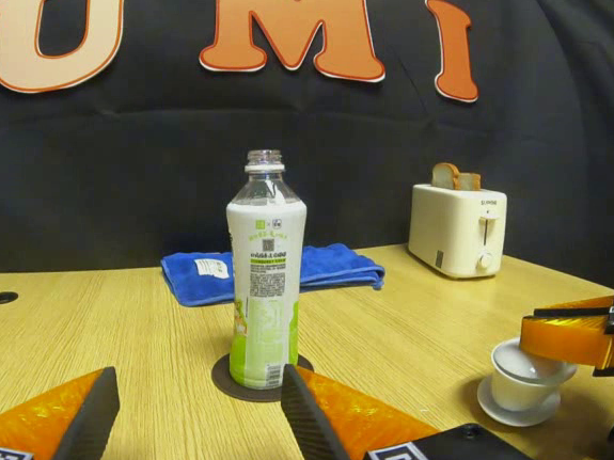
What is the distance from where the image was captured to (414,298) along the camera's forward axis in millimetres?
530

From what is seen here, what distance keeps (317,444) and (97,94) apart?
63.4 cm

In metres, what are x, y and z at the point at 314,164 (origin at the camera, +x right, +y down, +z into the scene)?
(0.019, -0.145, 0.671)

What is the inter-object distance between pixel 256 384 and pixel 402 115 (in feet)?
2.201

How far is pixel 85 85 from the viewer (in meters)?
0.459

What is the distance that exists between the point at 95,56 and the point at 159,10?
6.34 inches

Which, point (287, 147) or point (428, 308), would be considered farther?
point (287, 147)

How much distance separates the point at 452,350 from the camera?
365 mm

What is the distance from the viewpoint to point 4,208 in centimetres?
44.4

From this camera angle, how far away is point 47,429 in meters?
0.066

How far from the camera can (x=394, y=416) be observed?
4.07 inches

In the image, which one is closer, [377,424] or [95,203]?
[377,424]

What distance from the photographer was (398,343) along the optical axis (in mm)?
387

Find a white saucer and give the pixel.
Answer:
(515, 416)

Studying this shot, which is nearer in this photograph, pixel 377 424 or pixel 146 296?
pixel 377 424

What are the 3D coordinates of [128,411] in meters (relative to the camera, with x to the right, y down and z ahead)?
(-0.138, 0.180, 0.224)

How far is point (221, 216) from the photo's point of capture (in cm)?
62.5

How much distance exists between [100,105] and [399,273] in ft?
2.152
